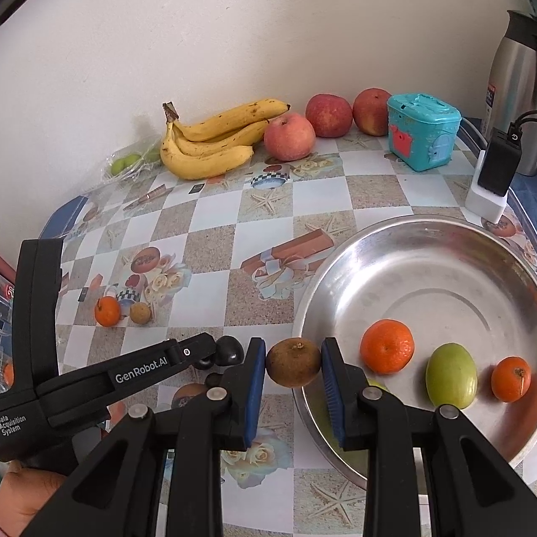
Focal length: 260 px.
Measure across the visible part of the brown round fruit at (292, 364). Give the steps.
Real size ≈ 2.4 cm
Opposite edges: (292, 337), (292, 388)
Size in pixels = 388 - 337 = 51 px
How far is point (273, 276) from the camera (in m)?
0.25
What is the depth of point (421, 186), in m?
0.27
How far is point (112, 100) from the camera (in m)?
0.34
